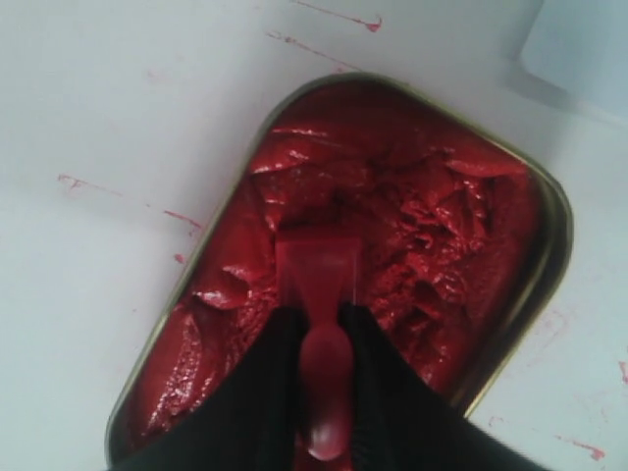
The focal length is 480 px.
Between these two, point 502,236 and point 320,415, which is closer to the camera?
point 320,415

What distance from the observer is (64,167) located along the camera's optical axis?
0.123 metres

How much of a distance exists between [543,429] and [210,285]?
0.351 feet

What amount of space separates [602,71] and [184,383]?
0.422 feet

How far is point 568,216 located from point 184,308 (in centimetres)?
10.1

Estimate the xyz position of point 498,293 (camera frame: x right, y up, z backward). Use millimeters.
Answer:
(47, -20, -123)

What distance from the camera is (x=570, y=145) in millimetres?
123

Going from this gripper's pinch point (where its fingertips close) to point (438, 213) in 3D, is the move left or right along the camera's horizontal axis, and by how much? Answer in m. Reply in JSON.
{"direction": "right", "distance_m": 0.029}

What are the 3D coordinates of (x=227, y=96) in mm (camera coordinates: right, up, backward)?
(-21, 29, -119)

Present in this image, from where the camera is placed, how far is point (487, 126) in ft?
0.397

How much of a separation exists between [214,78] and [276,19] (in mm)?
20

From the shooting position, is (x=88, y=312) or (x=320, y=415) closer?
(x=320, y=415)

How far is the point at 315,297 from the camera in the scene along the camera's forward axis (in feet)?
0.348

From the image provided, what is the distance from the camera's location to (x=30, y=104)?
0.119 meters

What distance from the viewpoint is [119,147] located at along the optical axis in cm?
12.2

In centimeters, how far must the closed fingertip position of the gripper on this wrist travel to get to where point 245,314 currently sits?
2.0

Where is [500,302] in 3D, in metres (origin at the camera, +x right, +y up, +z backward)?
(0.049, -0.023, -0.125)

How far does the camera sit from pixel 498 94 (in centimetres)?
11.9

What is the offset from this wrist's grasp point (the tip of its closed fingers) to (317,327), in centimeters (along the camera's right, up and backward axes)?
(-0.1, 0.8, 1.9)

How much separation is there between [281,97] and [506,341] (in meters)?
0.090

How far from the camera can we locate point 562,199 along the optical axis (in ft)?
0.409

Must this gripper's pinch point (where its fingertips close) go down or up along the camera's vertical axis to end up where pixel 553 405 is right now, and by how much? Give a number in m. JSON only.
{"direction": "down", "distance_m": 0.024}

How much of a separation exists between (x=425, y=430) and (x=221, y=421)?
0.095ft

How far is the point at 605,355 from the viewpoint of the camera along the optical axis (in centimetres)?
13.9
